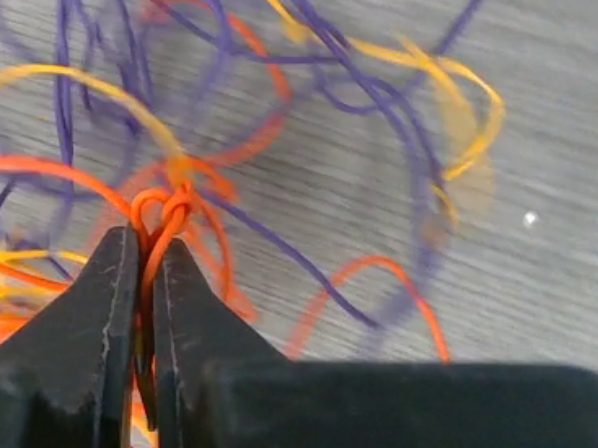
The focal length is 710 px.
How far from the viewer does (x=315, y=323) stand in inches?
8.61

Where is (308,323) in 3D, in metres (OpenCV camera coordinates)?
(0.002, 0.030, 0.219)

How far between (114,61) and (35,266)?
0.074 metres

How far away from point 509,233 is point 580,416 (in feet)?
0.579

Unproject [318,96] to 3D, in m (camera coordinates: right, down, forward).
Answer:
(0.005, -0.037, 0.208)

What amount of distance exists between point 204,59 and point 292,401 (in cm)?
18.7

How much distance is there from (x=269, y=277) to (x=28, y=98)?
0.321 ft

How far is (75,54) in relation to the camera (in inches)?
8.45

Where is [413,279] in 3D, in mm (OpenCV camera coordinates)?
(31, 15, 213)

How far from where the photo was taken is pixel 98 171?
22.0 centimetres

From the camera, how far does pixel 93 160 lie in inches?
8.63

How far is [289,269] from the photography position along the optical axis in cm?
21.7

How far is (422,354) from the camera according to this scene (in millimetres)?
216

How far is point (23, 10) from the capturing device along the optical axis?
215 mm

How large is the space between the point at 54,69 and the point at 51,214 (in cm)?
4.8

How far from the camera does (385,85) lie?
0.205m

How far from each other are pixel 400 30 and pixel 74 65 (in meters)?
0.100

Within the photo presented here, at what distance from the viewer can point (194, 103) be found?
0.213m
